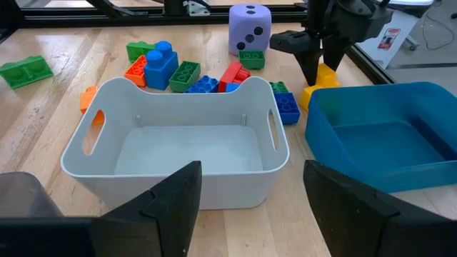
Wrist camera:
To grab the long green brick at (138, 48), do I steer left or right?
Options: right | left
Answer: left
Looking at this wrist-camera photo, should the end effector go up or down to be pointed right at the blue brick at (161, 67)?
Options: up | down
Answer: up
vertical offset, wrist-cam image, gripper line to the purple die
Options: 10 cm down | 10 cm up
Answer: 10 cm up
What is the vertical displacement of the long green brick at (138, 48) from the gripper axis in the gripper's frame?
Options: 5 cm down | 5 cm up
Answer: 5 cm up
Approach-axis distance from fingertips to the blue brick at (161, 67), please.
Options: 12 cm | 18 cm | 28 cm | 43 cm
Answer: 28 cm
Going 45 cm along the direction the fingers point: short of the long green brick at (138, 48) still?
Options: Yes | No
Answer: No
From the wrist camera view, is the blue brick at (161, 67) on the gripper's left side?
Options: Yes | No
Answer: Yes
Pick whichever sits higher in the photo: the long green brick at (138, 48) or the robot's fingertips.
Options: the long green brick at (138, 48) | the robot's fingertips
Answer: the long green brick at (138, 48)
